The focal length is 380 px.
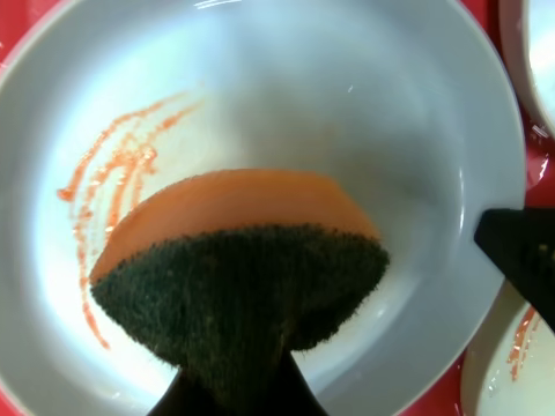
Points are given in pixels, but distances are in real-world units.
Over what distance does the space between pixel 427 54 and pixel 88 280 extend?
13.9cm

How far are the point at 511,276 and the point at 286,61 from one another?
0.363 ft

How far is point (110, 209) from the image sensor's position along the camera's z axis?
0.386 ft

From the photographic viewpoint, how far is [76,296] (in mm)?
123

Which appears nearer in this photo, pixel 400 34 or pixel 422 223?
pixel 400 34

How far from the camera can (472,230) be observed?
164 millimetres

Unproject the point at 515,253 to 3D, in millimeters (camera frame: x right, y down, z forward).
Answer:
(84, 16, 141)

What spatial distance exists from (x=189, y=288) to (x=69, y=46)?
80 mm

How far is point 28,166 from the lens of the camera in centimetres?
10.6

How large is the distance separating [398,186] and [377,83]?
4.0cm

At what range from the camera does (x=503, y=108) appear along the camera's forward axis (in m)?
0.15

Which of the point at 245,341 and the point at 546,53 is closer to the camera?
the point at 245,341

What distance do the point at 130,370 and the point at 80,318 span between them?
0.03m

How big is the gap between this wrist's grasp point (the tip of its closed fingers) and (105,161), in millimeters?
68

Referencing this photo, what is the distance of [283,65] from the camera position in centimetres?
12.0

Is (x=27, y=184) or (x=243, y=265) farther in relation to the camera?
(x=27, y=184)

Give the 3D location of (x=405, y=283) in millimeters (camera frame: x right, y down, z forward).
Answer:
(55, 33, 168)

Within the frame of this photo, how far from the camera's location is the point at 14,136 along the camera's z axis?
0.10 meters

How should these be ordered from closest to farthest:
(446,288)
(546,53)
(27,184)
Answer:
1. (27,184)
2. (546,53)
3. (446,288)

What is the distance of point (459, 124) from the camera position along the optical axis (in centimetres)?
14.8

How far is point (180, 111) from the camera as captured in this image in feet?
0.38

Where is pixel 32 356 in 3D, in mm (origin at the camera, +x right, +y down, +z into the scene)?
(-86, 52, 123)

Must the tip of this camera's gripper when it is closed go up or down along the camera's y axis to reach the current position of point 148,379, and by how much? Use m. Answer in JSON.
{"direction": "down", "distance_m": 0.033}

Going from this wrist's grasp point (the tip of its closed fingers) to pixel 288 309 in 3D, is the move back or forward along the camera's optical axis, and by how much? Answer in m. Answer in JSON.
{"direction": "back", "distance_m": 0.025}

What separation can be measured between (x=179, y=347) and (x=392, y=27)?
11.6 cm

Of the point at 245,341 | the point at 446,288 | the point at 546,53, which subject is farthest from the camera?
the point at 446,288

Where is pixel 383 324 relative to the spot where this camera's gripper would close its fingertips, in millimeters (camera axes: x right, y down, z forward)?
(57, 18, 78)
